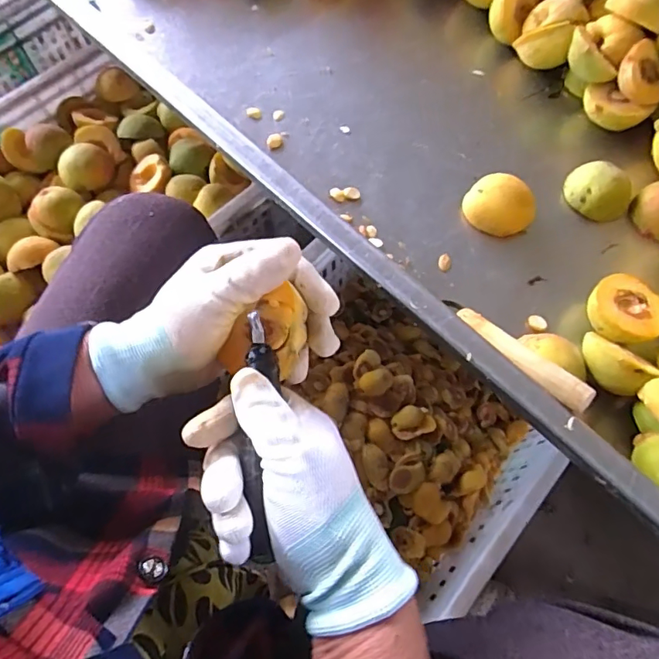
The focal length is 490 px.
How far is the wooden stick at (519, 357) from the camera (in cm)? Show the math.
Edges: (458, 310), (590, 405)
Physical size ≈ 12.0 cm
Size in the image = √((590 - 458)² + (405 - 310)²) = 163 px
Distance = focal length × physical size / size in the image = 490 × 12.0 / 163 = 36.1 cm
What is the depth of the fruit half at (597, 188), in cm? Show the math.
Edges: (562, 191), (632, 191)
Physical size ≈ 6.6 cm
Size in the image = 632 - 562 = 70 px
Distance = focal length × physical size / size in the image = 490 × 6.6 / 70 = 46.2 cm
